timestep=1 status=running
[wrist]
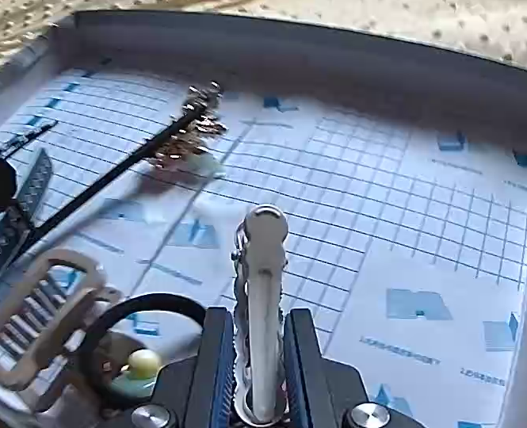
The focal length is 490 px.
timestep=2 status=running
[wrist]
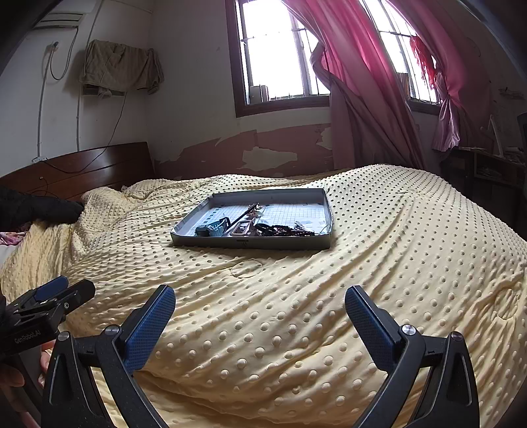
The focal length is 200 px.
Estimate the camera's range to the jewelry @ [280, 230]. 39.2 cm
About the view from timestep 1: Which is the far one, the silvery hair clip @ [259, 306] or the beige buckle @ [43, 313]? the beige buckle
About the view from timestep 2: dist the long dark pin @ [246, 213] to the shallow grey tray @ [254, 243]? 14.4 cm
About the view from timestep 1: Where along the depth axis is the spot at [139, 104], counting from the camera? 29.3 cm
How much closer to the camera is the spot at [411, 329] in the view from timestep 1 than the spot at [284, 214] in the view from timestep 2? 32.1 cm
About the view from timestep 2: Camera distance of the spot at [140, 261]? 35.0 cm
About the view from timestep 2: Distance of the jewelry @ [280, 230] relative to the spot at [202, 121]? 132.2 cm
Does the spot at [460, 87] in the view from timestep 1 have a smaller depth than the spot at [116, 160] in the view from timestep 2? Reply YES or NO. YES
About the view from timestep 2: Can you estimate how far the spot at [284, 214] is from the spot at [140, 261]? 35.1 cm
